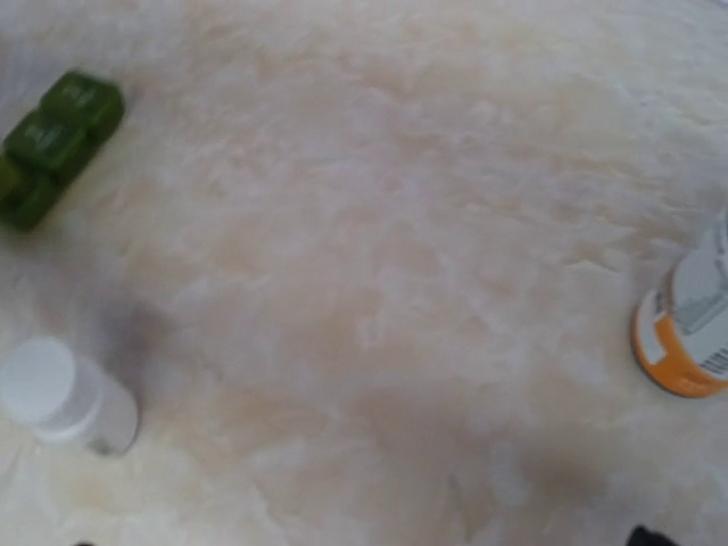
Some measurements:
How far is it from the green pill organiser at x=51, y=142 over to the spot at pixel x=664, y=348?
Options: 15cm | 29cm
29cm
Camera distance of the green pill organiser at x=51, y=142?
Options: 15cm | 46cm | 26cm | 80cm
26cm
How far is it from the spot at pixel x=440, y=321 over to the spot at pixel x=354, y=31?
Options: 28cm | 19cm
19cm
Do you think the spot at pixel x=379, y=391 or the spot at pixel x=354, y=31 is closer to the camera?
Options: the spot at pixel x=354, y=31 | the spot at pixel x=379, y=391
the spot at pixel x=379, y=391
At what distance from the camera does the spot at pixel x=440, y=321 appear?
Options: 13cm | 24cm
24cm
How far is the spot at pixel x=379, y=391 away from the spot at pixel x=185, y=336?
Options: 39cm | 18cm | 8cm | 82cm
8cm
What's the distance from my viewpoint to the spot at pixel x=664, y=348?
Options: 12cm | 21cm | 4cm | 6cm
21cm
